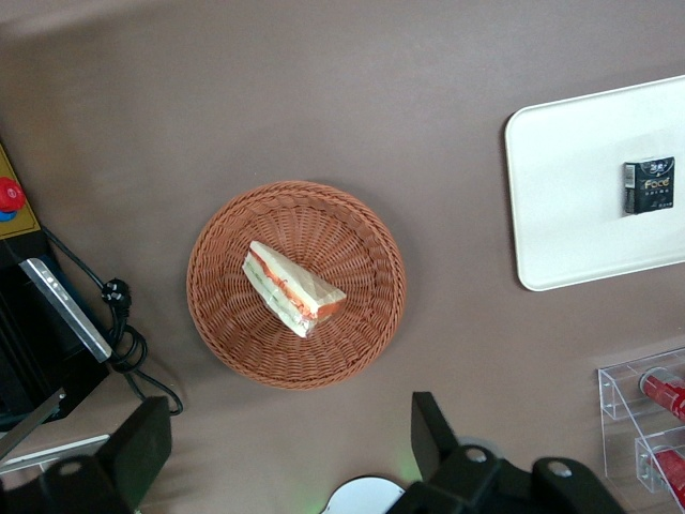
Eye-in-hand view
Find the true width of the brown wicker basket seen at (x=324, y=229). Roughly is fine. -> I'd put it at 288 mm.
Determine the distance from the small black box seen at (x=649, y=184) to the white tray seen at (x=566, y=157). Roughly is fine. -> The distance is about 115 mm.
